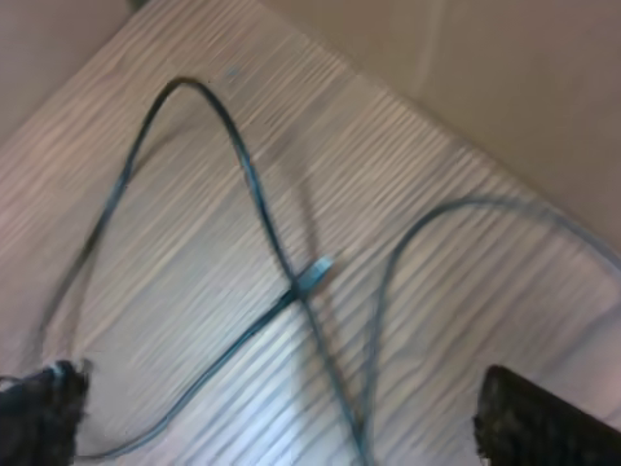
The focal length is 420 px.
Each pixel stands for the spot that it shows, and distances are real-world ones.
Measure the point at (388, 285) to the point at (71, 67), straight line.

Straight line: 28.5 cm.

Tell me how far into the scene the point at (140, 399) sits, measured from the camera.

That's 25.6 cm.

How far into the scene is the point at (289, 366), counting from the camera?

That's 24.9 cm.

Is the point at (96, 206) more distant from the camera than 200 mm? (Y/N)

Y

